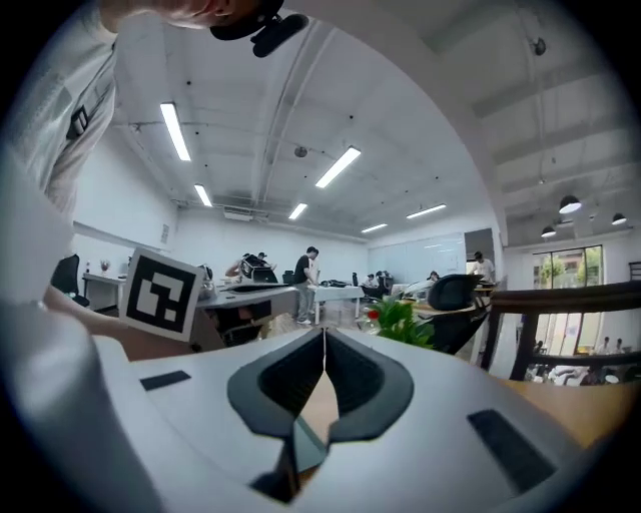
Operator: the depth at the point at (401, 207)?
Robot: about 533 cm
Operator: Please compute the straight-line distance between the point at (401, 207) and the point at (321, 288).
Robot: about 448 cm
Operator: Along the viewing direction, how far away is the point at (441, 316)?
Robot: about 49 cm
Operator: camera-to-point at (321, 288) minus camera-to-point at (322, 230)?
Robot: about -286 cm
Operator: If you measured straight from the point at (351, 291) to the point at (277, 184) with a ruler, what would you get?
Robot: about 369 cm
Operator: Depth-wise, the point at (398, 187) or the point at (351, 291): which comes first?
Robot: the point at (351, 291)
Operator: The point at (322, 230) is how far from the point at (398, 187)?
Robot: about 322 cm
